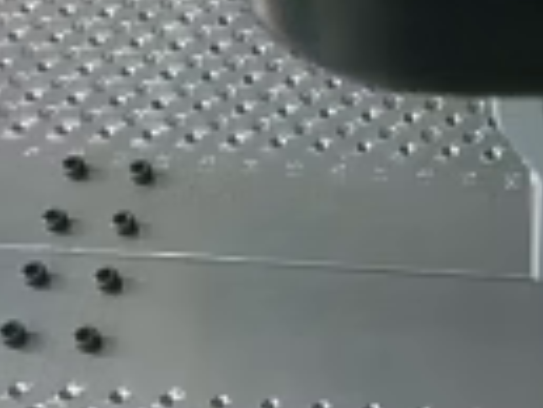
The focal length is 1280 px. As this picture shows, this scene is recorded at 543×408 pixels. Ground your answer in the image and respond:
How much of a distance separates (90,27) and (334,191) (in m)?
0.167

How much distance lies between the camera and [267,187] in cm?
58.2

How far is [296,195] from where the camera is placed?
1.891ft

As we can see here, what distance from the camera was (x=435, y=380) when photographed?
50.6cm

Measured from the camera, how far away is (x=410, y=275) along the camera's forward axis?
0.541 metres

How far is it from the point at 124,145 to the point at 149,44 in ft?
0.220

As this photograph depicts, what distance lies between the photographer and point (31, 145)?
2.015ft

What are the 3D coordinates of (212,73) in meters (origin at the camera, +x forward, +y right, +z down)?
(0.632, -0.028, -0.063)

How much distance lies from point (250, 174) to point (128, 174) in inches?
2.14

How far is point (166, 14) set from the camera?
0.664m

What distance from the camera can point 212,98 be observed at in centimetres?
62.1

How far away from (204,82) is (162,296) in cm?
12.7

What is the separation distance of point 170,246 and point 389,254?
0.310 feet

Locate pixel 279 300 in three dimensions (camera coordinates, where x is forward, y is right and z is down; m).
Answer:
(0.541, 0.004, 0.040)

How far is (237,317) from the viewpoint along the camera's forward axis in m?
0.538

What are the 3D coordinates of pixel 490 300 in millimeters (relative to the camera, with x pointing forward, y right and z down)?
(528, 91, 41)

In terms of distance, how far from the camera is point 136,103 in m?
0.625
